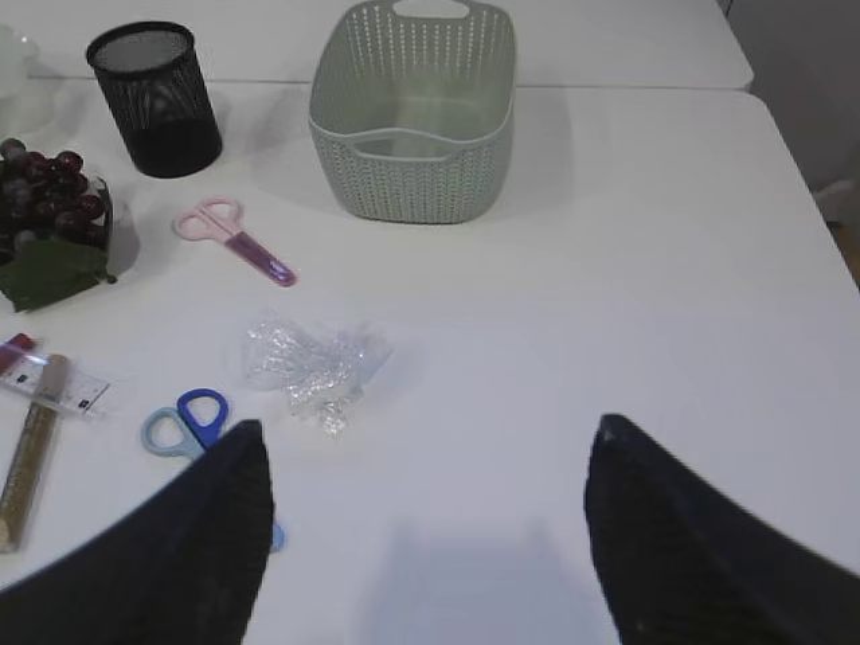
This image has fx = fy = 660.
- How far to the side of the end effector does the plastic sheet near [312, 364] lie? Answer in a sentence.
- The sideways correction needed to align the end effector with the plastic sheet near [312, 364] is 7.2cm left.
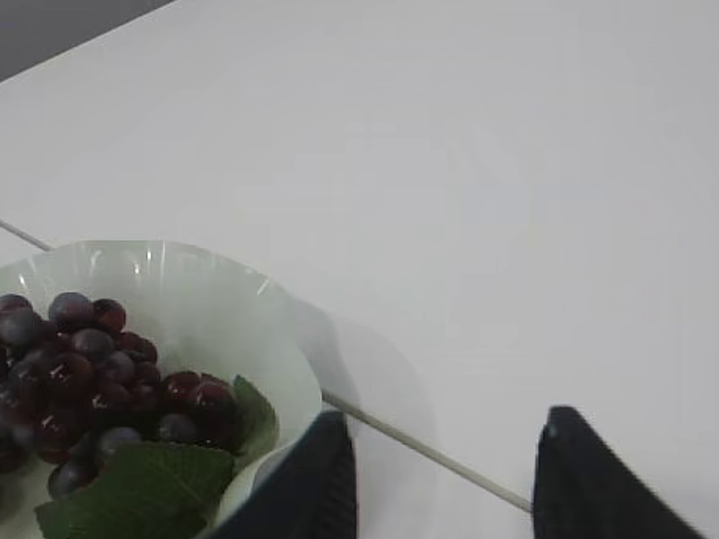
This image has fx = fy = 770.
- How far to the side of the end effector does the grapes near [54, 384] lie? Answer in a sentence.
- The sideways correction needed to align the end effector with the grapes near [54, 384] is 15.1cm left.
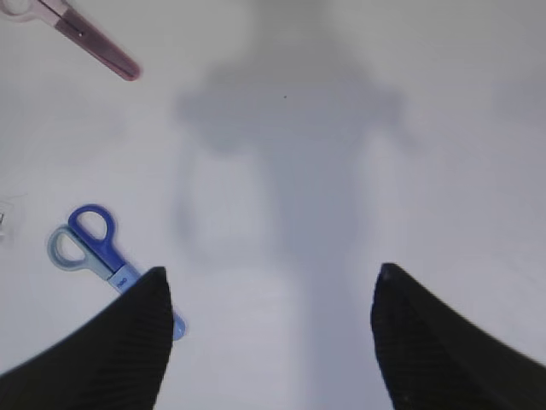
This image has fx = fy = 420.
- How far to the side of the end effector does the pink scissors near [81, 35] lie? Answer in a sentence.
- The sideways correction needed to align the end effector with the pink scissors near [81, 35] is 13.7cm left.
